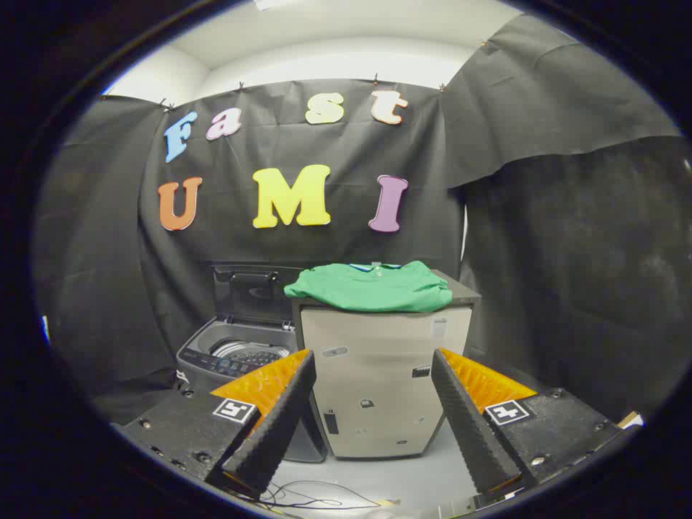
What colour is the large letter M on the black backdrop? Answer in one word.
Yellow

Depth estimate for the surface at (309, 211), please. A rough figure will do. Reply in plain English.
The camera's distance to the surface at (309, 211) comes out to 999 millimetres.

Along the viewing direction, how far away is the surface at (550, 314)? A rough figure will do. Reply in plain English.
The surface at (550, 314) sits 472 millimetres from the camera.

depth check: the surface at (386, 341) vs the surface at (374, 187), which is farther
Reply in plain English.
Ranking the surface at (386, 341) and the surface at (374, 187) by depth, the farther comes out as the surface at (374, 187).

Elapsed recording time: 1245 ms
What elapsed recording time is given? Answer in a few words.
1245 ms

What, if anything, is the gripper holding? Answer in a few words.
Nothing, it's empty

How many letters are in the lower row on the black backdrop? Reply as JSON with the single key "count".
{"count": 3}

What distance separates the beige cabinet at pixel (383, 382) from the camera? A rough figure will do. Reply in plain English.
Seen from the camera, the beige cabinet at pixel (383, 382) lies at a depth of 466 millimetres.

